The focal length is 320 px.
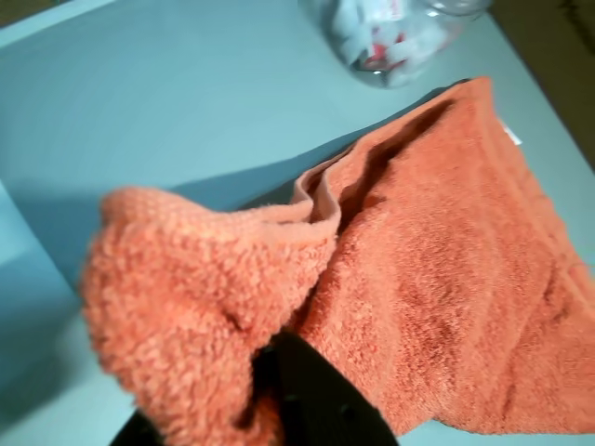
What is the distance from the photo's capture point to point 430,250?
209 mm

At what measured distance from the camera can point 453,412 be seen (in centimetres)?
19.6

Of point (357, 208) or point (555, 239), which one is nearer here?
point (357, 208)

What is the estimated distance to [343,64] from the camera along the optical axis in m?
0.244

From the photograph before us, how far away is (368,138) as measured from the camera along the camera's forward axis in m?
0.229

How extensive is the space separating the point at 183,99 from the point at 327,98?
10.2cm

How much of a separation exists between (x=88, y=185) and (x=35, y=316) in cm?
7.7

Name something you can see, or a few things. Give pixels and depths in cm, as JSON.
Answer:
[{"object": "blanket", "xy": [445, 260], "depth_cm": 20.9}, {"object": "jar", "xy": [391, 33], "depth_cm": 21.0}]

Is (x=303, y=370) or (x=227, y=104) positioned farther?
(x=227, y=104)

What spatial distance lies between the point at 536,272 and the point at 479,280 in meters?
0.059

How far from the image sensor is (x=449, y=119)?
0.784ft

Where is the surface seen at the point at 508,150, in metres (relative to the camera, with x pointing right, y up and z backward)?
(0.187, 0.074, -0.256)

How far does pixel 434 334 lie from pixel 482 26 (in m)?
0.280

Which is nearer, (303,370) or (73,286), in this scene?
(303,370)

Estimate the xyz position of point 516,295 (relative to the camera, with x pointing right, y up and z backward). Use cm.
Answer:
(16.9, -3.6, -22.4)

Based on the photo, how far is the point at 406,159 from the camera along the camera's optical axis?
22.1cm

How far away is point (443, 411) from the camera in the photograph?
0.639ft

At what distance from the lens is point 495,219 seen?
0.234 metres
